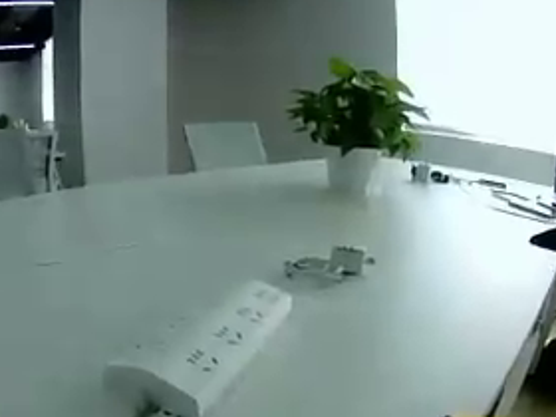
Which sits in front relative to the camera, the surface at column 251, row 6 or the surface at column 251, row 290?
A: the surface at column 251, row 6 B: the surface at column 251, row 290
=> B
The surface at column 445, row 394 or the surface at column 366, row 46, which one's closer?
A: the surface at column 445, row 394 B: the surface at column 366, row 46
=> A
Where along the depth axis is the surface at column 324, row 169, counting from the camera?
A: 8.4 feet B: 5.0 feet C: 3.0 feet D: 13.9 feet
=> B
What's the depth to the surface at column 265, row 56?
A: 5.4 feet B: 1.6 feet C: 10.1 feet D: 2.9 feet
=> C
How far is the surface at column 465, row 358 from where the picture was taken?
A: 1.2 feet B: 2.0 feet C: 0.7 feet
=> A
